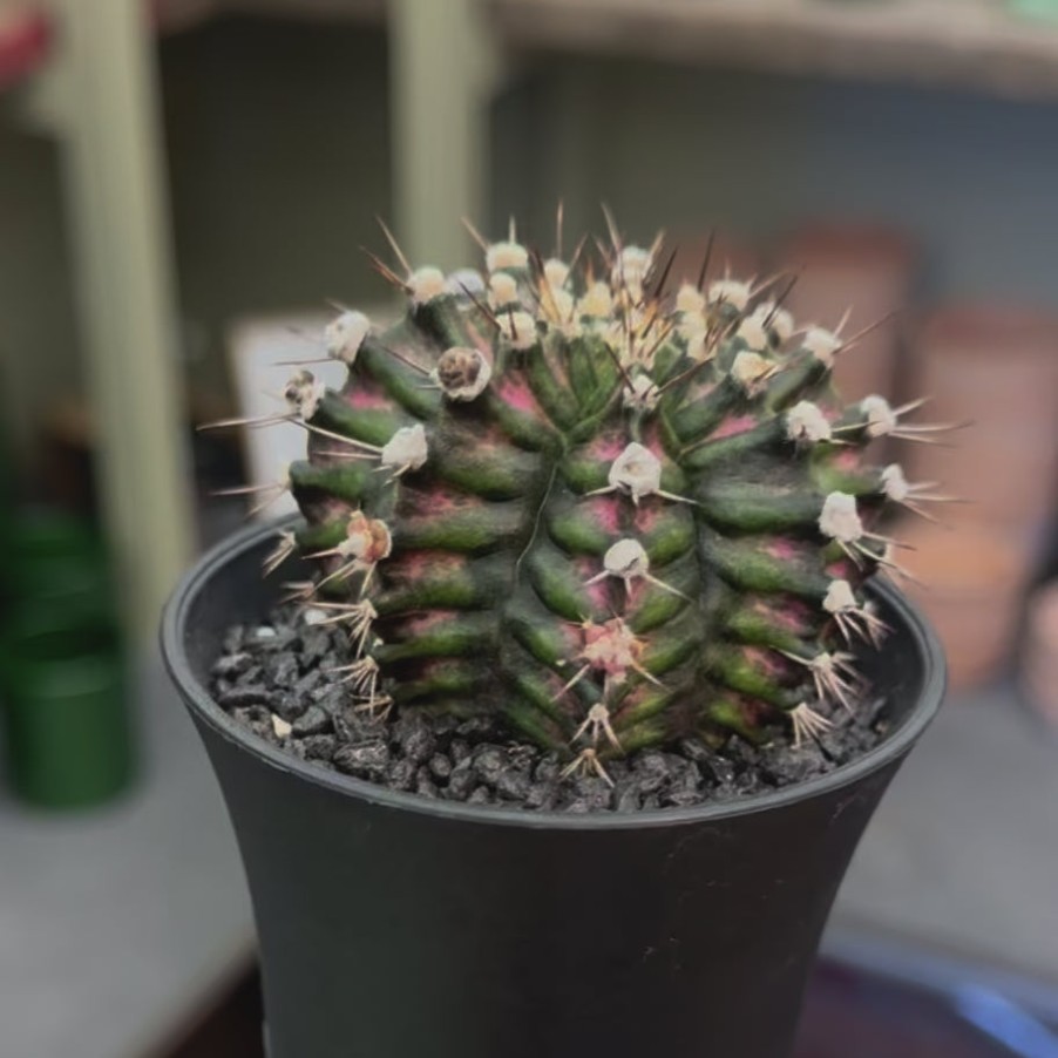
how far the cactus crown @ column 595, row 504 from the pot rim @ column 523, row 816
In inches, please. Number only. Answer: 1.3
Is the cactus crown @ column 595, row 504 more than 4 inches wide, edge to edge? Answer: Nope.
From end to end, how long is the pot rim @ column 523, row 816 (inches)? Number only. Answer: 2.9
